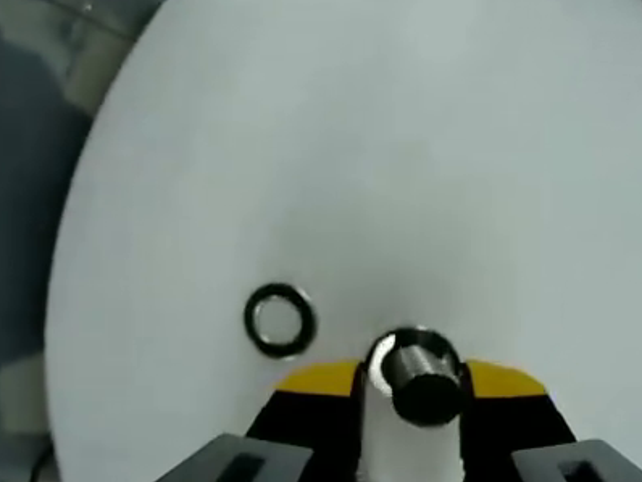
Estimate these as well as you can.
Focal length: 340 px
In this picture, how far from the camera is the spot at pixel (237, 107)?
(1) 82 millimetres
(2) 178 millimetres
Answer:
(2) 178 millimetres
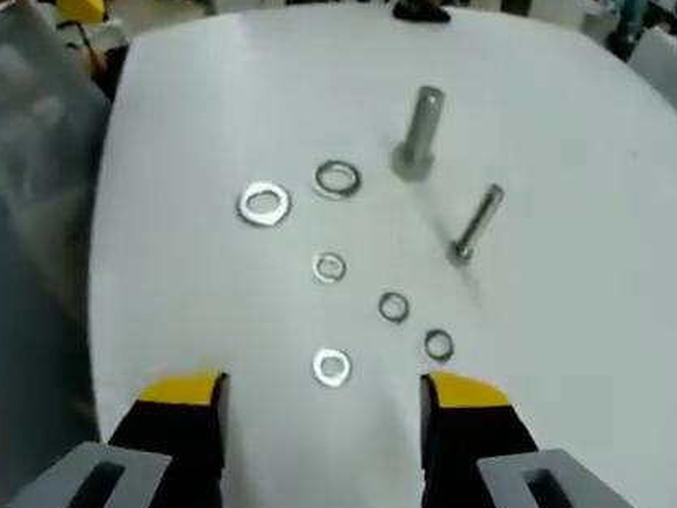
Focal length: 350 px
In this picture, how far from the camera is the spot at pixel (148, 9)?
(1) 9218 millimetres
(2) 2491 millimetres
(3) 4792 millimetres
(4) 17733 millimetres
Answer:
(2) 2491 millimetres
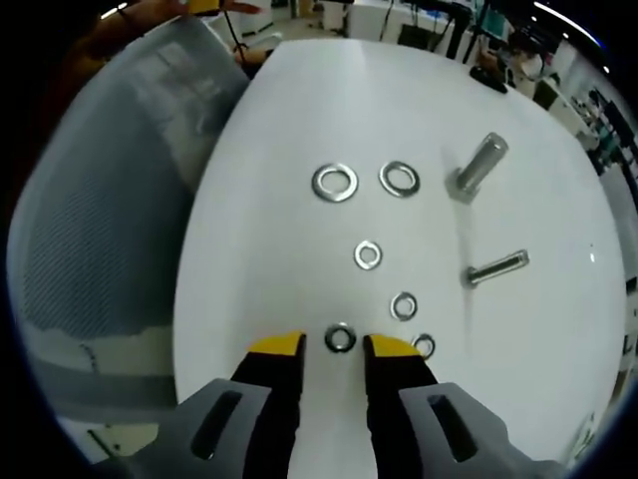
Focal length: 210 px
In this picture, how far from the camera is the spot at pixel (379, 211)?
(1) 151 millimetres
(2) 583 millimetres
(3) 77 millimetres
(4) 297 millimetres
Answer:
(1) 151 millimetres
